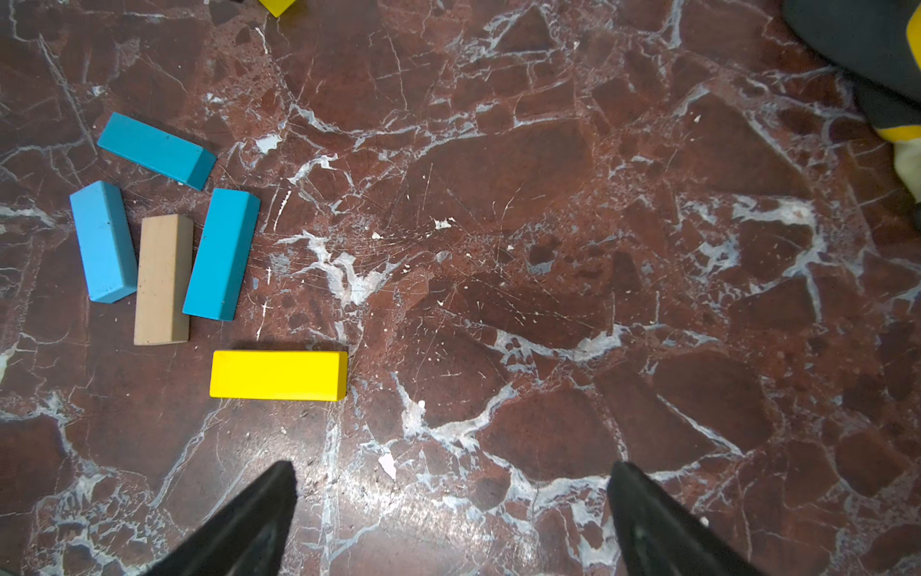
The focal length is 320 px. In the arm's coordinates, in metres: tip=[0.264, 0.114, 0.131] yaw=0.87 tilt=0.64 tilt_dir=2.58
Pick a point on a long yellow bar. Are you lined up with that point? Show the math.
Long yellow bar: at (278, 375)
Where the gripper would land if lowered straight down: (472, 402)
Error right in the picture ≈ -0.130 m
Error up in the picture ≈ 0.015 m
Picture right, in the arm's axes = (cos(yaw), sin(yaw)) = (cos(0.87), sin(0.87)) = (0.645, 0.764)
Picture up, in the arm's axes = (-sin(yaw), cos(yaw)) = (-0.764, 0.645)
Move = error right * picture right + error up * picture up = -0.130 * (0.645, 0.764) + 0.015 * (-0.764, 0.645) = (-0.095, -0.090) m
New position = tip + move = (0.264, 0.114) + (-0.095, -0.090) = (0.169, 0.024) m
Distance to move = sqrt((-0.095)^2 + (-0.090)^2) = 0.131 m
Lined up (within 0.02 m)? 0.131 >= 0.02, so no
